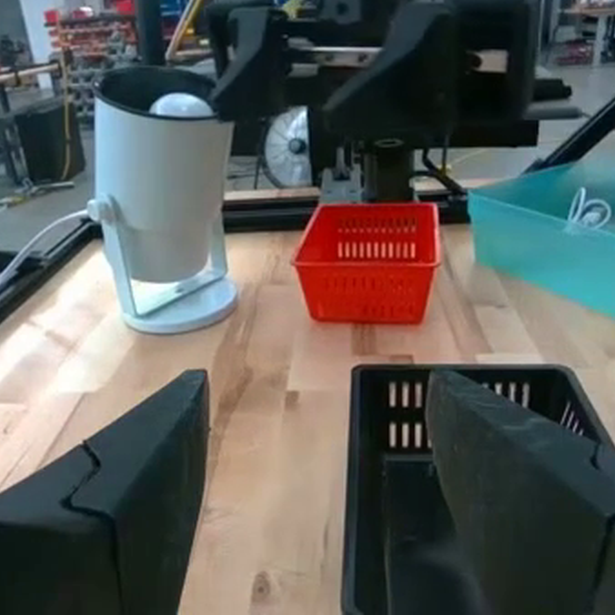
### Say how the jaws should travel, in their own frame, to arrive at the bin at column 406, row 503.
6.0 centimetres right / 14.8 centimetres down / 14.9 centimetres forward

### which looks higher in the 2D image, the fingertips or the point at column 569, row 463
the fingertips

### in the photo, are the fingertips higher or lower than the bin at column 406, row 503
higher

